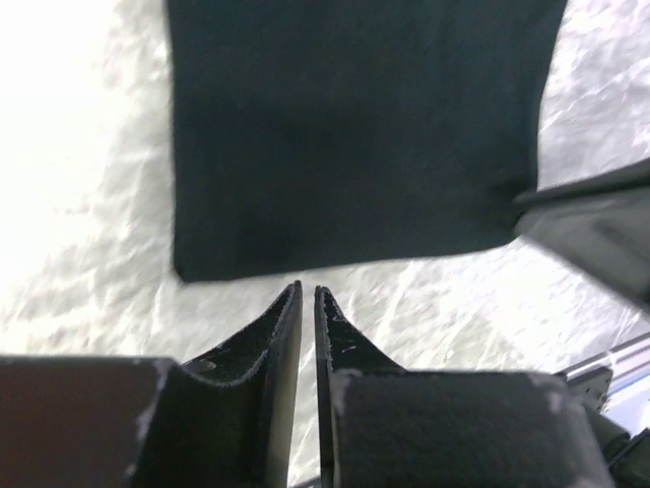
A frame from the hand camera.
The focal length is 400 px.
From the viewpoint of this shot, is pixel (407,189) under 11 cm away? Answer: No
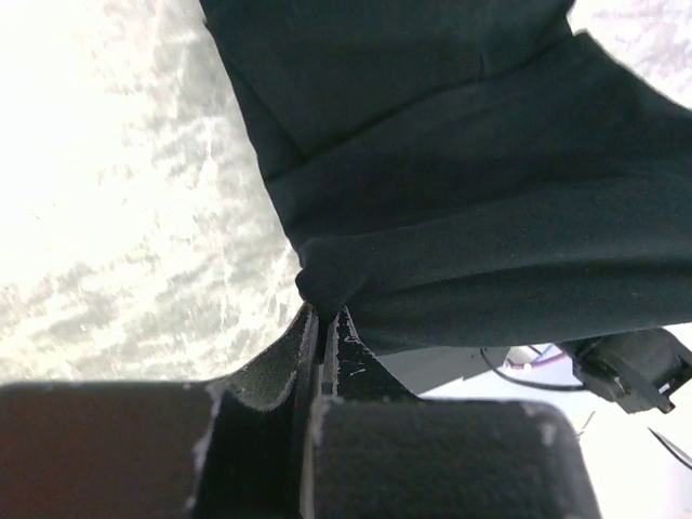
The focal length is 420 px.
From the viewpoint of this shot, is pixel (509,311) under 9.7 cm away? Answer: No
